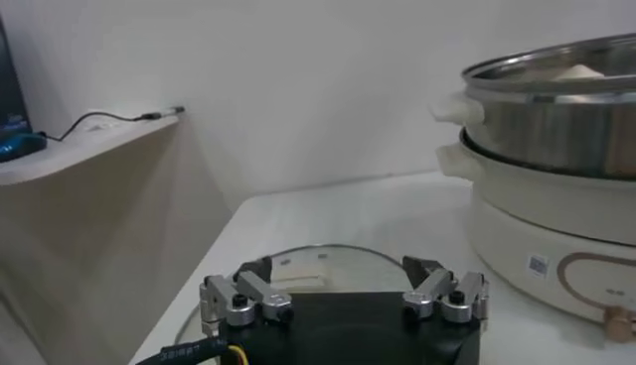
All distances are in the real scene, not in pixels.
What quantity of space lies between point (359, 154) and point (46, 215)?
831 millimetres

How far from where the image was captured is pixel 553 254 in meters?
0.283

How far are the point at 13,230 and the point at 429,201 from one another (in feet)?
3.536

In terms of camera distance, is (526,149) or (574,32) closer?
(526,149)

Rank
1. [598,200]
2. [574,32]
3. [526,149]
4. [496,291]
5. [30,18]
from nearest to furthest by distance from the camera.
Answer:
[598,200] → [526,149] → [496,291] → [574,32] → [30,18]

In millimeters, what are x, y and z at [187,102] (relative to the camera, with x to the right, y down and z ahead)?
(-287, -178, 697)

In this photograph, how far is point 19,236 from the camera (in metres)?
0.886

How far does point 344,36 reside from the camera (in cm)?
61.2

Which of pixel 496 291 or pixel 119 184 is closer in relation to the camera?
pixel 496 291

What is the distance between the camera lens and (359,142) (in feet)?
2.240

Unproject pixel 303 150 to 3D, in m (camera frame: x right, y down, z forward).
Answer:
(-0.038, -0.076, 0.704)

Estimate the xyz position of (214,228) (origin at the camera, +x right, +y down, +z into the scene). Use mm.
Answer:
(-263, 106, 802)

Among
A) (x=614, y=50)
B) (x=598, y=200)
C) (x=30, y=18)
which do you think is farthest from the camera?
(x=30, y=18)

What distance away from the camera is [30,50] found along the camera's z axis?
2.284ft

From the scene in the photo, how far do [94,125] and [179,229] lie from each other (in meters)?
0.298

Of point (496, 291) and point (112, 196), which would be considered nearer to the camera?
point (496, 291)

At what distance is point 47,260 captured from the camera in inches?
35.69

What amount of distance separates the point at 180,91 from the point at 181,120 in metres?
0.062

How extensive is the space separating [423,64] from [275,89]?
29.3 centimetres

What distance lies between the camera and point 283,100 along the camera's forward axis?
0.671m

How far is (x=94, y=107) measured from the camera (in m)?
0.728

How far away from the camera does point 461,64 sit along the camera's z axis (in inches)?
23.82

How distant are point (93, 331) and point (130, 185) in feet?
1.793
